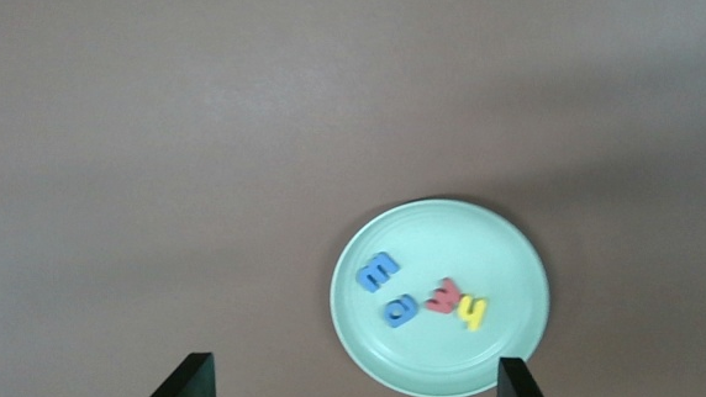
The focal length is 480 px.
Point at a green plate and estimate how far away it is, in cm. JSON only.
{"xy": [428, 355], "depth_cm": 47.9}
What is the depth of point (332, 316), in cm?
45.2
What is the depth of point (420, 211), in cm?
43.9
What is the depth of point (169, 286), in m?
0.492
